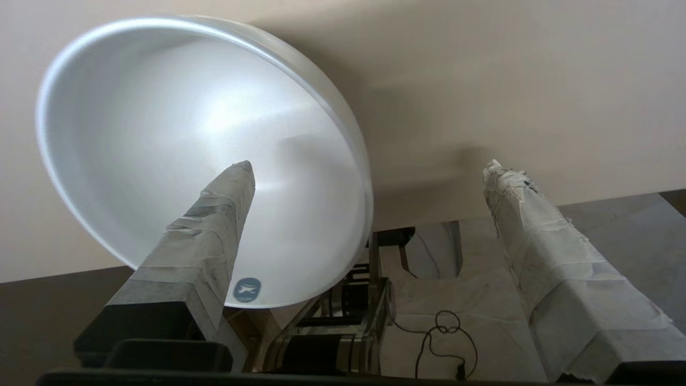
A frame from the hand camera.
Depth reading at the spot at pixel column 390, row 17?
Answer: 5.2 inches.
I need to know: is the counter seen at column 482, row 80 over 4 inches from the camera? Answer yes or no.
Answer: Yes.
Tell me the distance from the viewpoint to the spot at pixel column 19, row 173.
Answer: 8.0 inches.
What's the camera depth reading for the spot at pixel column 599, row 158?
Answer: 6.0 inches.
